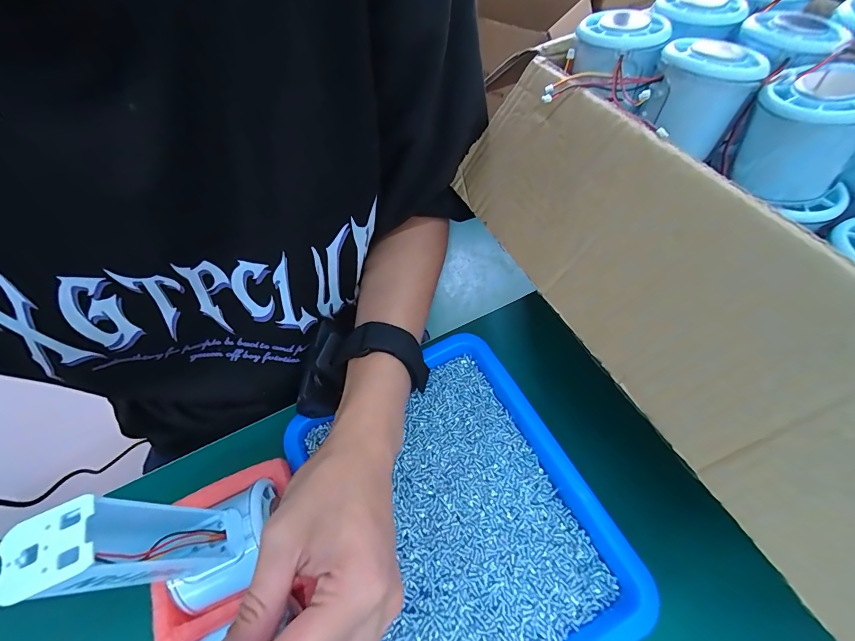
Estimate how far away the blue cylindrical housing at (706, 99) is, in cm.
23.8
